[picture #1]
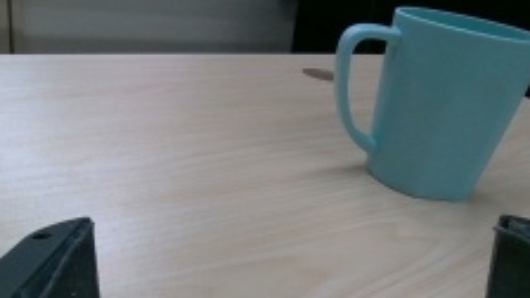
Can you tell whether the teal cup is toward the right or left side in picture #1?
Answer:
Right.
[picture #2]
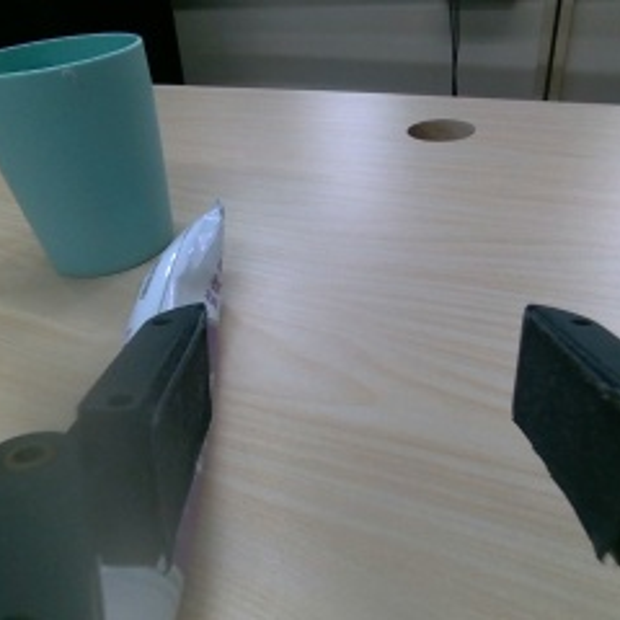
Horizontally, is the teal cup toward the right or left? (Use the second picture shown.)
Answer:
Left.
